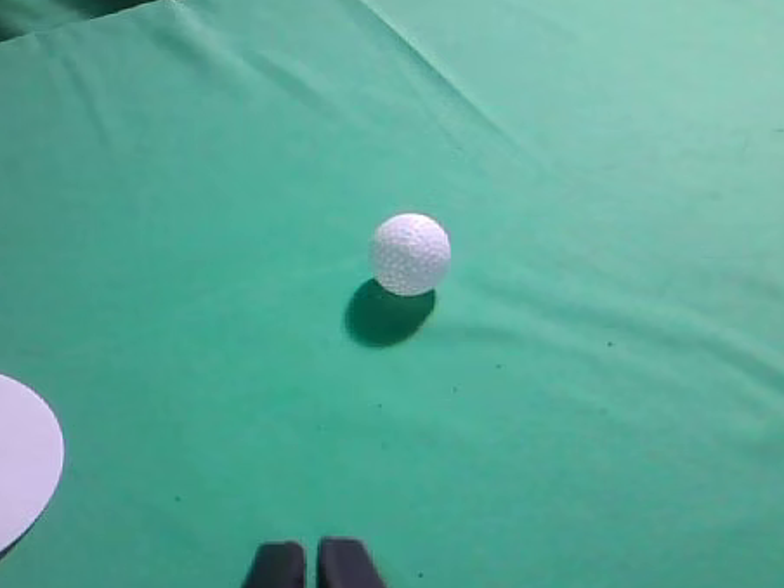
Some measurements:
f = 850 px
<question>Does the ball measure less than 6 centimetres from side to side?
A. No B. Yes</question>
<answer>B.</answer>
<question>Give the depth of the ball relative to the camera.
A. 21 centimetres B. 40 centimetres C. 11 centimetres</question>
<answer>B.</answer>
